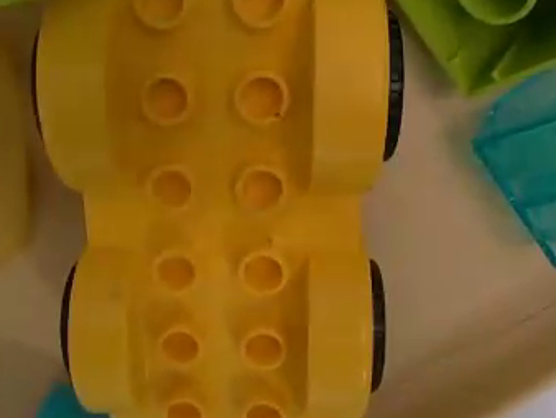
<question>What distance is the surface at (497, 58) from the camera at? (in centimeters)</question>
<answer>11.8</answer>
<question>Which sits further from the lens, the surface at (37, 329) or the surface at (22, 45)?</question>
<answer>surface at (37, 329)</answer>
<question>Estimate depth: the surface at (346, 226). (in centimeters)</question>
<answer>12.0</answer>
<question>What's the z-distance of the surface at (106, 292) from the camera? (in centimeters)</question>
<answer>11.9</answer>
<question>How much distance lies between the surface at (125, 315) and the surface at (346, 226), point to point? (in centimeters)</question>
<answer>4.4</answer>
